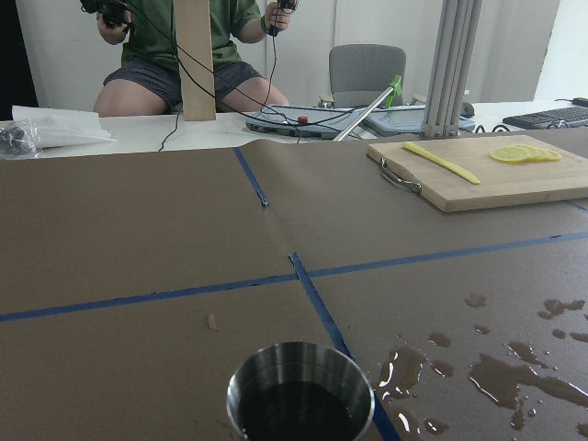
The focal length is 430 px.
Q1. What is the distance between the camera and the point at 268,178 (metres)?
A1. approximately 0.62 metres

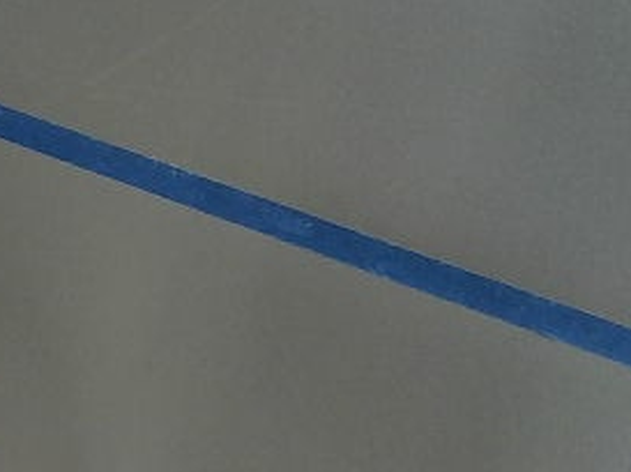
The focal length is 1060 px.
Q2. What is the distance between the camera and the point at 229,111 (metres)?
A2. approximately 0.32 metres

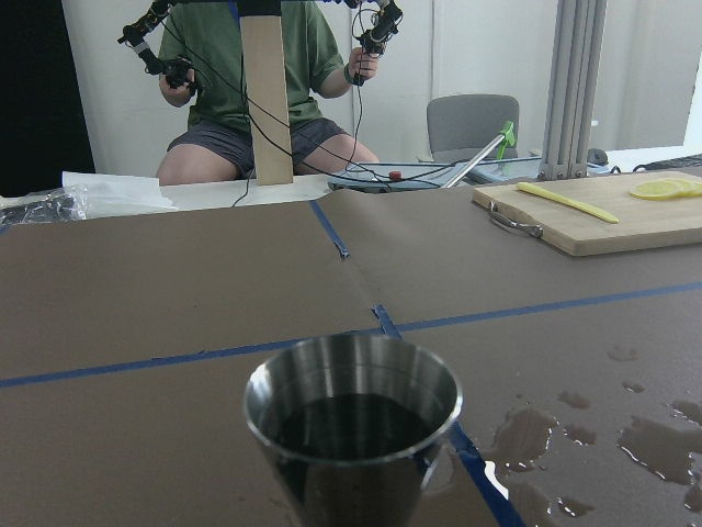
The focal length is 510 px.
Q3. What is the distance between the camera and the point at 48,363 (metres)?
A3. approximately 0.35 metres

